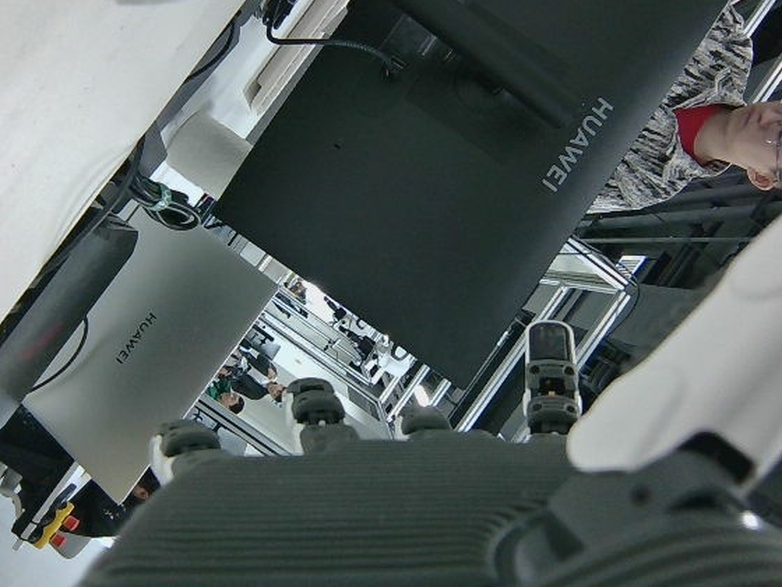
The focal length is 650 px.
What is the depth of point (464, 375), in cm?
64.2
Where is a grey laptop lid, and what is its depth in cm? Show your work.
Location: (183, 301)
Endpoints: (63, 447), (216, 239)
Apparent size = sqrt((216 - 63)^2 + (447 - 239)^2) = 258 px
Real size ≈ 31.7 cm
Distance = focal length * real size / apparent size = 650 * 31.7 / 258 = 79.9 cm
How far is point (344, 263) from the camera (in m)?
0.649
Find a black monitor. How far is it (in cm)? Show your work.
Location: (419, 194)
Endpoints: (351, 7), (606, 178)
Apparent size = sqrt((606 - 351)^2 + (178 - 7)^2) = 307 px
Real size ≈ 30.8 cm
Distance = focal length * real size / apparent size = 650 * 30.8 / 307 = 65.2 cm
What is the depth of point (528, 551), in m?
0.072
